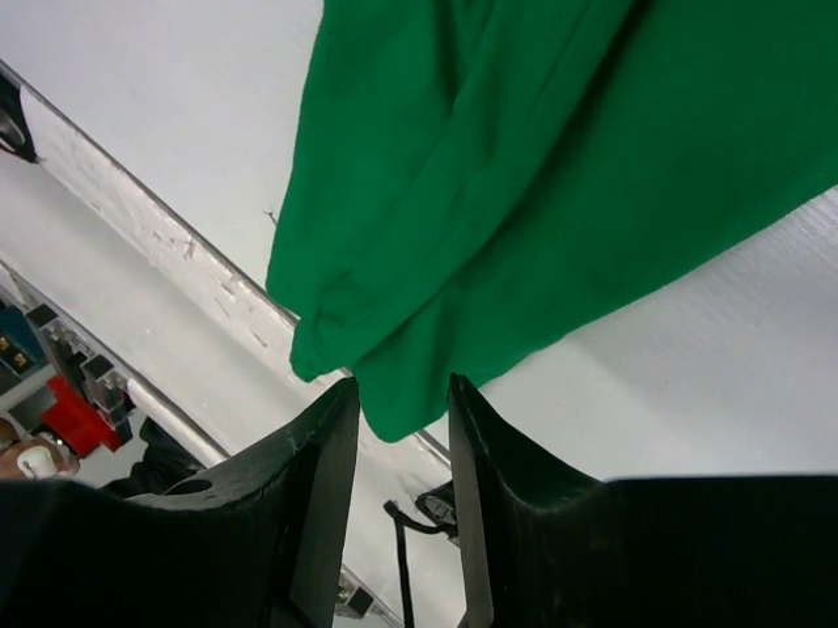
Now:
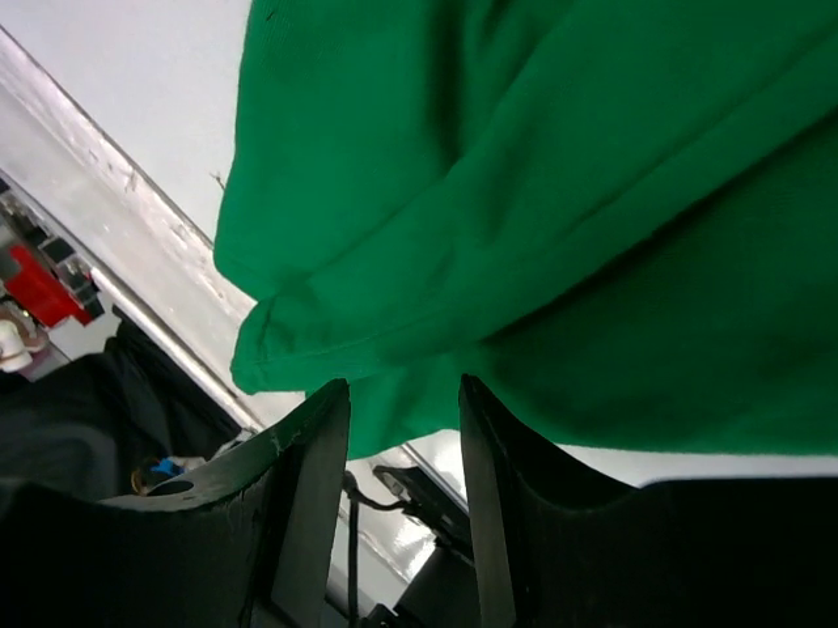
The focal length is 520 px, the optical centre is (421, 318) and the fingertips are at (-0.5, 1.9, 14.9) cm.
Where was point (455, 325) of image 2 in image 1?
[474, 225]
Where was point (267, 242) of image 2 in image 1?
[318, 245]
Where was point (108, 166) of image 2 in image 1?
[169, 241]
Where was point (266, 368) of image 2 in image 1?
[321, 349]
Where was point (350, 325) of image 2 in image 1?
[390, 283]
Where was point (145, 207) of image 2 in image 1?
[200, 271]
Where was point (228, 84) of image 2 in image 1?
[287, 122]
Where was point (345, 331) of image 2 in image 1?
[387, 289]
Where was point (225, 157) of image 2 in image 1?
[280, 190]
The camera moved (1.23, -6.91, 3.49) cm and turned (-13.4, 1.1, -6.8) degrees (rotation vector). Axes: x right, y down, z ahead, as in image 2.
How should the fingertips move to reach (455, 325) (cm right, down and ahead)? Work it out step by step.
Same point in image 1: (474, 225)
Lens distortion: small
With the camera's turn undone = (474, 225) rotated by (13.4, -1.1, 6.8) degrees = (486, 99)
Shift in y = 99 - 325 = -226 px
Pixels from centre = 99 - 318 = -219 px
Depth = (focal length * move down - pixels from centre * move ahead) / shift = (520 * (-6.91) - (-219) * 3.49) / (-226) = (-3593.2 - (-764.31)) / (-226) = -2828.89 / (-226) = 12.5 cm
Right of the camera = (x - centre x) * depth / focal length = (455 - 421) * 12.5 / 520 = 0.8 cm
Down from the camera = (y - centre y) * depth / focal length = (325 - 318) * 12.5 / 520 = 0.2 cm
Offset = (right, down, depth) - fingertips = (0.8, 0.2, 12.5) - (-0.5, 1.9, 14.9) = (1.3, -1.7, -2.4) cm
Between the fingers? no
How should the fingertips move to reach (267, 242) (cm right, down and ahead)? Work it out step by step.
Same point in image 1: (318, 245)
Lens distortion: small
With the camera's turn undone = (318, 245) rotated by (13.4, -1.1, 6.8) degrees = (318, 100)
Shift in y = 100 - 242 = -142 px
Pixels from centre = 100 - 318 = -218 px
Depth = (focal length * move down - pixels from centre * move ahead) / shift = (520 * (-6.91) - (-218) * 3.49) / (-142) = (-3593.2 - (-760.82)) / (-142) = -2832.38 / (-142) = 19.9 cm
Right of the camera = (x - centre x) * depth / focal length = (267 - 421) * 19.9 / 520 = -5.9 cm
Down from the camera = (y - centre y) * depth / focal length = (242 - 318) * 19.9 / 520 = -2.9 cm
Offset = (right, down, depth) - fingertips = (-5.9, -2.9, 19.9) - (-0.5, 1.9, 14.9) = (-5.4, -4.8, 5.0) cm
Between the fingers? no
